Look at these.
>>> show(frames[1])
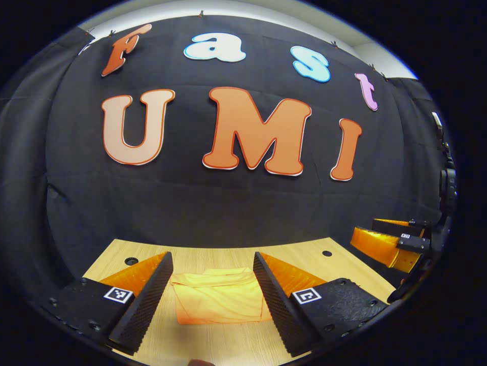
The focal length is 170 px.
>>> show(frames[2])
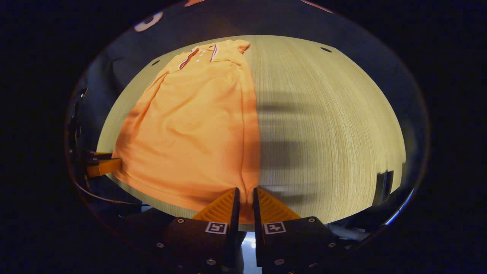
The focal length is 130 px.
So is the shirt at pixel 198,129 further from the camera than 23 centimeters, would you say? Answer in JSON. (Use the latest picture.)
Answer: {"answer": false}
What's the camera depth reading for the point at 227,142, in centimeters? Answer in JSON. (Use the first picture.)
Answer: {"answer_cm": 53.3}
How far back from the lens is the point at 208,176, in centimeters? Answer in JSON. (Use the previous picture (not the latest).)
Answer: {"answer_cm": 56.1}
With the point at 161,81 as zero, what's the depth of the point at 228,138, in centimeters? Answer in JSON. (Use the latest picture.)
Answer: {"answer_cm": -8.0}
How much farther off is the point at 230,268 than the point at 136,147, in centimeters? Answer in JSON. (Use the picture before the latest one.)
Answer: {"answer_cm": 7.9}
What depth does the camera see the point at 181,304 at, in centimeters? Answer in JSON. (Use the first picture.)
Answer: {"answer_cm": 31.3}
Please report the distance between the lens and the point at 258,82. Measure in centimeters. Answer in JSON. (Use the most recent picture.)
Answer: {"answer_cm": 20.3}
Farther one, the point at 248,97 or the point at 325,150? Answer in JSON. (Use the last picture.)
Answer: {"answer": "point at 248,97"}
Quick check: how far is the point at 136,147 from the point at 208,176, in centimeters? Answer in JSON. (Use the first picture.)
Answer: {"answer_cm": 28.4}
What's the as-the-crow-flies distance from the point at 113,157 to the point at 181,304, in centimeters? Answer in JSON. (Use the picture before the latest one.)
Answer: {"answer_cm": 59.5}
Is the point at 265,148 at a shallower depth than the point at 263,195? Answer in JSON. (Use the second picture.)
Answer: {"answer": false}
